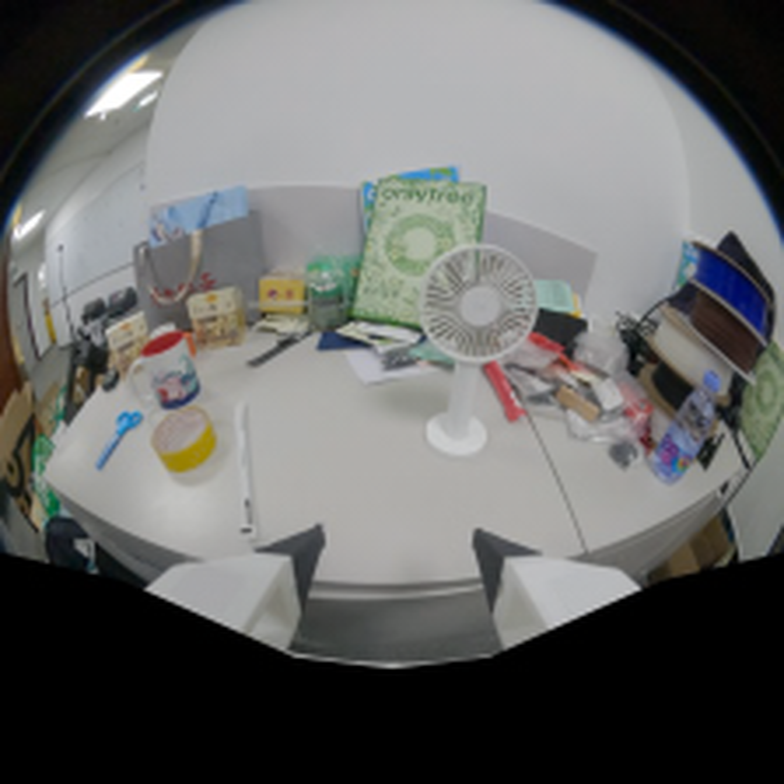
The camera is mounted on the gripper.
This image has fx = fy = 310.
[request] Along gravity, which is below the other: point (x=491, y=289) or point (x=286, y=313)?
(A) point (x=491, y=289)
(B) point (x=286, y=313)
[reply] (B) point (x=286, y=313)
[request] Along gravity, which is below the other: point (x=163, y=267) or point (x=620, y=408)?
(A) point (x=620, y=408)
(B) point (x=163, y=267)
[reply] (A) point (x=620, y=408)
